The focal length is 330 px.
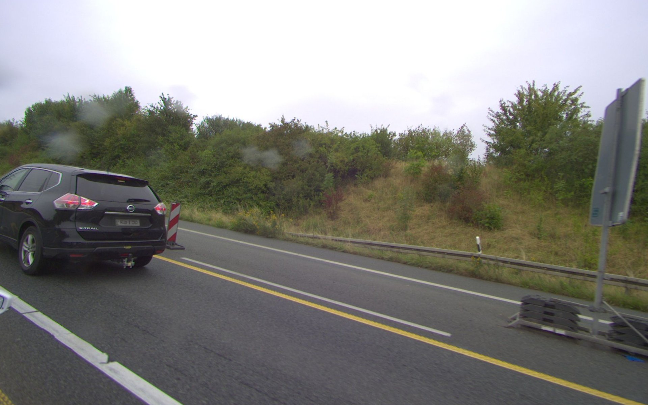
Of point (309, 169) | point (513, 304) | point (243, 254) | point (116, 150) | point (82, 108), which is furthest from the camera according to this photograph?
point (82, 108)

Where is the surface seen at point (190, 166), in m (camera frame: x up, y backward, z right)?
(3.48, -26.86, -10.90)

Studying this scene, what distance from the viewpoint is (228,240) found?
12.3 meters

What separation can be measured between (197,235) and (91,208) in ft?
26.3

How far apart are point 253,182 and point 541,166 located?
16.8 metres

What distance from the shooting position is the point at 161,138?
30902 mm

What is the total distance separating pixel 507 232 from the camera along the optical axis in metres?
15.0

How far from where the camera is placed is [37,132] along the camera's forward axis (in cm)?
4958

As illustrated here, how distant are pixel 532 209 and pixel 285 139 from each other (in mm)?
16243

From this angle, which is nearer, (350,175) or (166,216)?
(166,216)

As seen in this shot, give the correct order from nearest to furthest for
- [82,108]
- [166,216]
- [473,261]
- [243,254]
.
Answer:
[166,216]
[243,254]
[473,261]
[82,108]

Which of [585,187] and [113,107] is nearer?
[585,187]

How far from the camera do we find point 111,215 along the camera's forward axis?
4726 mm

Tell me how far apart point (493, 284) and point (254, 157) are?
56.5 ft

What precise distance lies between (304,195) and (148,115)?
21.8 meters

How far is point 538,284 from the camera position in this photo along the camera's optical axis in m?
9.99

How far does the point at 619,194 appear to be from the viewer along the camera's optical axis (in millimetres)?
5065

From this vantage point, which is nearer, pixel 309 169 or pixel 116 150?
pixel 309 169

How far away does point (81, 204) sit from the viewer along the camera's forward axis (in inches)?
183

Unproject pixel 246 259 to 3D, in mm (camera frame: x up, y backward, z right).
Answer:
(-1197, -8680, -2066)

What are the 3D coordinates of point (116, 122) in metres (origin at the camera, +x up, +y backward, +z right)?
(9.16, -35.49, -22.22)

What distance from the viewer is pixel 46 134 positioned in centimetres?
5090

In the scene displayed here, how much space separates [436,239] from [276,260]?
31.2ft
